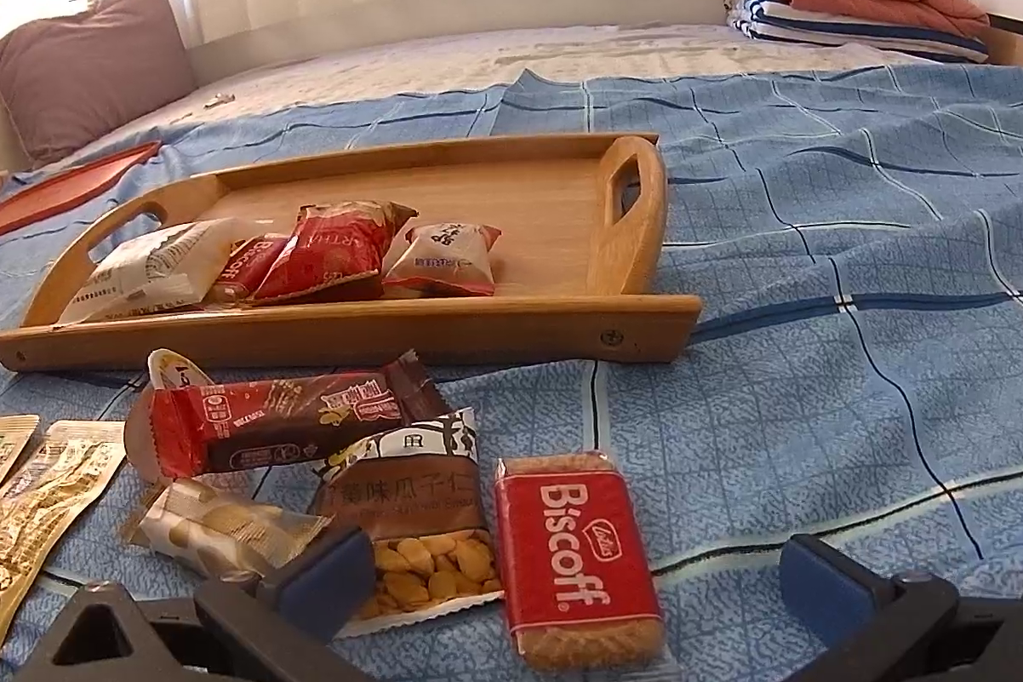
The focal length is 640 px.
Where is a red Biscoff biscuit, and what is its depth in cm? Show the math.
Position in the image: (576, 567)
Endpoints: (501, 568), (645, 554)
Size in the image = √((645 - 501)² + (568 - 554)²) = 145 px
Real size ≈ 3.5 cm
Depth = focal length · real size / size in the image = 640 · 3.5 / 145 = 15.4 cm
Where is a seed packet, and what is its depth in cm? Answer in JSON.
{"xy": [414, 533], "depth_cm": 15.8}
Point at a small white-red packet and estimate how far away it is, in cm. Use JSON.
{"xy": [444, 260], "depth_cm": 25.3}
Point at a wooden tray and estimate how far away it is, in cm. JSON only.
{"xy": [576, 217], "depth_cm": 33.9}
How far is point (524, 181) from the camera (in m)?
0.39
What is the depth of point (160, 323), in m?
0.23
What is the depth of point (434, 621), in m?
0.14
